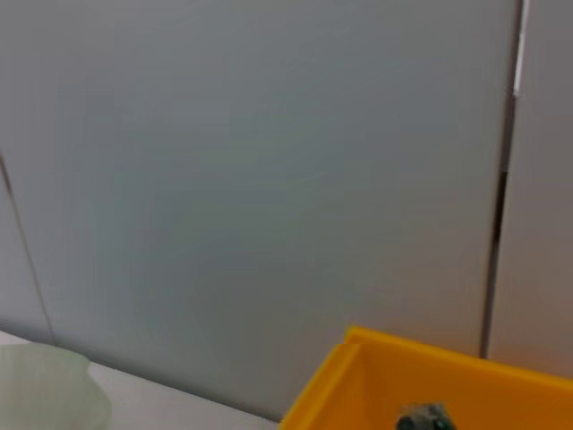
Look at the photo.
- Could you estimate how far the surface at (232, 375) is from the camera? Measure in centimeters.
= 43.7
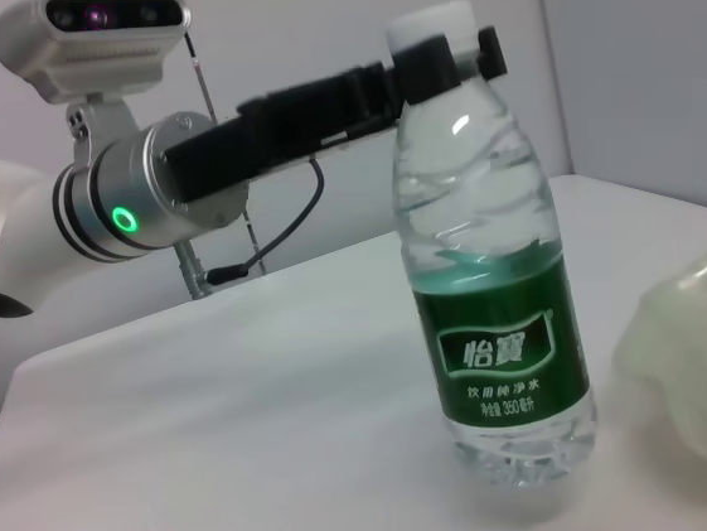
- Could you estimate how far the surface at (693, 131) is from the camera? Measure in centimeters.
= 62.4
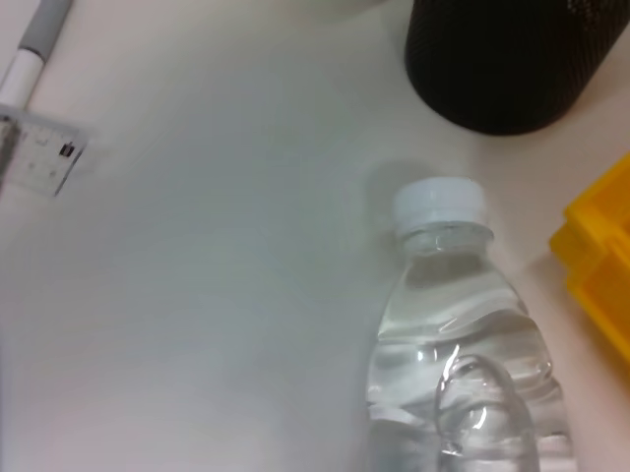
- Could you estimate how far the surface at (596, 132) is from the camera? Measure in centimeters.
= 25.1
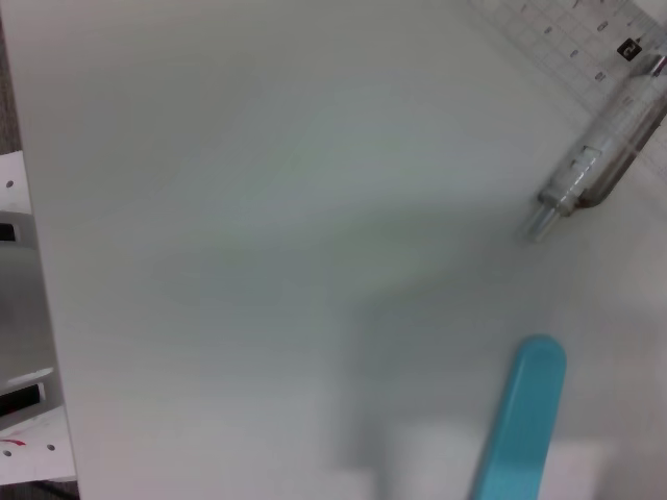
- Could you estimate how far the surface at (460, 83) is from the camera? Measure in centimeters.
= 19.1
